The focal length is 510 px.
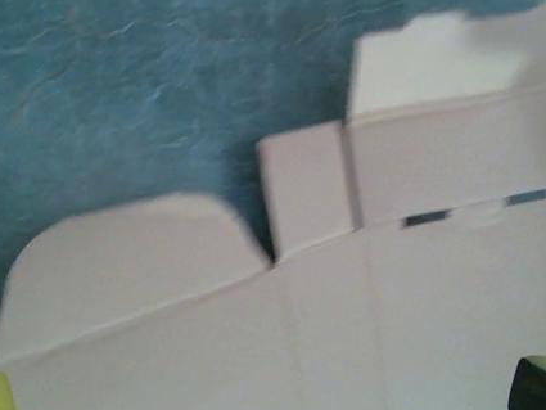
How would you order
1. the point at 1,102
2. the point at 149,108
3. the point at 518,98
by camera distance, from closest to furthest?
the point at 1,102 → the point at 149,108 → the point at 518,98

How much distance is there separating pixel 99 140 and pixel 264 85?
0.229 feet

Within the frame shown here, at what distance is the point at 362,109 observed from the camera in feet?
0.63

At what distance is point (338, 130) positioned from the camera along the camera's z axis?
0.20 m

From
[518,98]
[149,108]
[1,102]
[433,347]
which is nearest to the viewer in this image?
[1,102]

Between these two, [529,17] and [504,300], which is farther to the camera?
[504,300]

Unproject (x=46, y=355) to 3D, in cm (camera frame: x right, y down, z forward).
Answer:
(-7.5, 5.0, 16.5)

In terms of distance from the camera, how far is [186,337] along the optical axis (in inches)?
7.36

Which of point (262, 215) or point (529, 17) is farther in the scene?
point (262, 215)

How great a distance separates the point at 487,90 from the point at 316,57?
70 millimetres

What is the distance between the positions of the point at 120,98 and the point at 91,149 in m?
0.02

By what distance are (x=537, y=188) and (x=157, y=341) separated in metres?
0.17

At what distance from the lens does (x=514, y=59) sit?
189 mm

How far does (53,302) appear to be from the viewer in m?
0.17

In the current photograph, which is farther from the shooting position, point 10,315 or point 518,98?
point 518,98

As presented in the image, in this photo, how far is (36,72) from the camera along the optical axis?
164 mm

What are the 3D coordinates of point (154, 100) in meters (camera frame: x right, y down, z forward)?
(-0.043, -0.038, 0.183)

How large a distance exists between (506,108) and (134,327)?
0.17 metres

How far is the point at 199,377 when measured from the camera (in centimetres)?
19.0

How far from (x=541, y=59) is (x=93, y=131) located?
0.549 feet

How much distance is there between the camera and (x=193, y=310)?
0.19m

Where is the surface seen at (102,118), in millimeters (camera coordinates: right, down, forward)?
(-60, -30, 174)

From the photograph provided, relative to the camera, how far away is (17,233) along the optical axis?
16.1 centimetres
